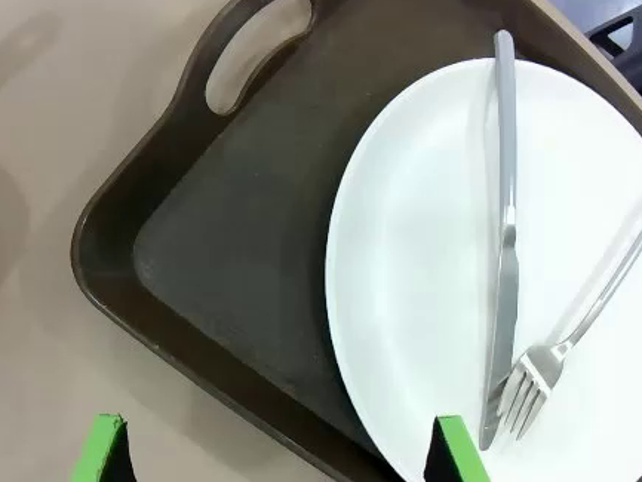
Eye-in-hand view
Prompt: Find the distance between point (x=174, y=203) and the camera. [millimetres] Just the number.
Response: 242

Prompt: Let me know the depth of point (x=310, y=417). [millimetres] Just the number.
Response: 236

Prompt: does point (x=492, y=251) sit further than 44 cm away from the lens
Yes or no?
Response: no

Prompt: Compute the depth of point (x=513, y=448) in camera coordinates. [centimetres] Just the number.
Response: 25.0

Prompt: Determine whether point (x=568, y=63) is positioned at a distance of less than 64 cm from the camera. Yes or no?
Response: yes

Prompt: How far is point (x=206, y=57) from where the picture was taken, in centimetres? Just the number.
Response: 25.3

